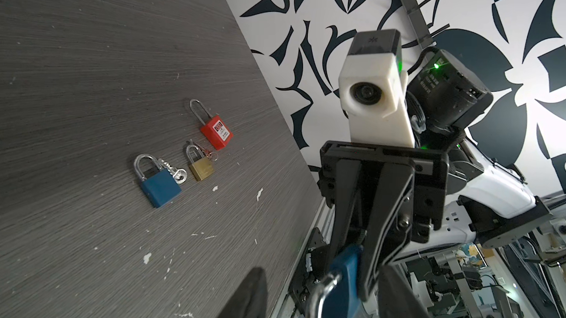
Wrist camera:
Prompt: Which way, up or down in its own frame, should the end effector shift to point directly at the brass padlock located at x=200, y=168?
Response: down

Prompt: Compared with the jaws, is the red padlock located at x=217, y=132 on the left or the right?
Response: left

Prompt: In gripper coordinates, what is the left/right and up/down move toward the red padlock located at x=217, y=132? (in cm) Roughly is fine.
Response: left by 17 centimetres / down by 9 centimetres

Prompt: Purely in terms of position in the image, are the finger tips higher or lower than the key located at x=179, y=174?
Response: lower

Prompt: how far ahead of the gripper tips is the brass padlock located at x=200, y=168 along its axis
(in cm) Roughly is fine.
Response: roughly 26 centimetres

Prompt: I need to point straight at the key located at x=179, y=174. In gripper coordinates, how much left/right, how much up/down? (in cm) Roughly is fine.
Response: left by 19 centimetres / down by 11 centimetres

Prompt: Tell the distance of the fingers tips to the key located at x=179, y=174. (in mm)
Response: roughly 317 millimetres

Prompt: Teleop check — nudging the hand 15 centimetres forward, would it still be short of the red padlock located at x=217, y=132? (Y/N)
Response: Y

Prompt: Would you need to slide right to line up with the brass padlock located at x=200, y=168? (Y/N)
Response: N

